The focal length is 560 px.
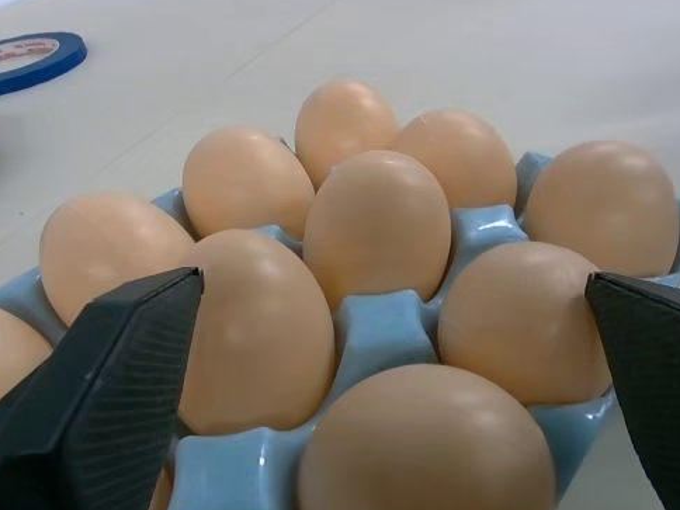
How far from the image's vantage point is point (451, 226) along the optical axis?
14.3 cm

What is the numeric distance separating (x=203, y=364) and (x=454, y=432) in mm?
49

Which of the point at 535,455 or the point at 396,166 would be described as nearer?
the point at 535,455

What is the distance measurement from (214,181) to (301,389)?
7.3cm

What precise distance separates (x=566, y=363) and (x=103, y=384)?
7.6 centimetres

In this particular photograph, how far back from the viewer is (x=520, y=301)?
10.4cm

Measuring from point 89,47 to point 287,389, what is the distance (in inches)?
19.61

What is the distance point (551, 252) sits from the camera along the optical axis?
0.370ft

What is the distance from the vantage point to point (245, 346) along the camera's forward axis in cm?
10.6

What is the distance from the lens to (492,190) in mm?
154

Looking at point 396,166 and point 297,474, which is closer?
point 297,474

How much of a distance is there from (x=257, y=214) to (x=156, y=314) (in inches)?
2.94

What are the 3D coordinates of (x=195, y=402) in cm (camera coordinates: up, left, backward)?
(-2.8, 2.7, -10.4)

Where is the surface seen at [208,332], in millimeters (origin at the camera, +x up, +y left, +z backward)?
(-15, 25, -106)

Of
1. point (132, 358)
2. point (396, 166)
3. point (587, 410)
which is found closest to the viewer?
point (132, 358)

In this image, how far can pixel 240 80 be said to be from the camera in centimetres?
38.5

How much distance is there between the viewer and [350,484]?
0.08 meters

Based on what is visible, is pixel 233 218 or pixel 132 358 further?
pixel 233 218

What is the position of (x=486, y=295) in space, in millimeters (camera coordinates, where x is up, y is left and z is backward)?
(-8, -29, -110)

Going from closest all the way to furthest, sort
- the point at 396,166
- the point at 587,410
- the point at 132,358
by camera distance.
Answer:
the point at 132,358 < the point at 587,410 < the point at 396,166

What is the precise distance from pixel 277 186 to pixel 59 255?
5.8 cm

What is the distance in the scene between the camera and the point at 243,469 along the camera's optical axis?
9.3 cm

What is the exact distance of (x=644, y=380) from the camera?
0.257 ft
